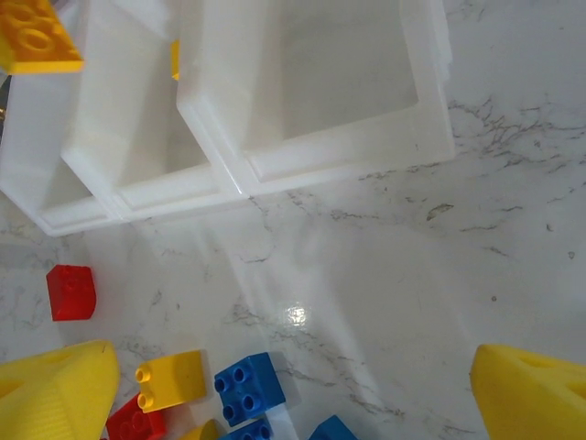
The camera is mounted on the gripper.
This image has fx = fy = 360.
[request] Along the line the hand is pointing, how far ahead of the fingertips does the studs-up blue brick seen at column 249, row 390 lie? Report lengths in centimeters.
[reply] 8.1 cm
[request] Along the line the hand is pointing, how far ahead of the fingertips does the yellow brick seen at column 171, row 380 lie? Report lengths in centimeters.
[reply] 10.4 cm
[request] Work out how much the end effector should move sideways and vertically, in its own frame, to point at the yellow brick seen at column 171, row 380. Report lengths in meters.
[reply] 0.083 m to the left and 0.125 m down
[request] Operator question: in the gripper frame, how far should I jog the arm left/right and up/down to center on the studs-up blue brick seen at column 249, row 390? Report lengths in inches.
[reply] 1.1 in to the left and 4.1 in down
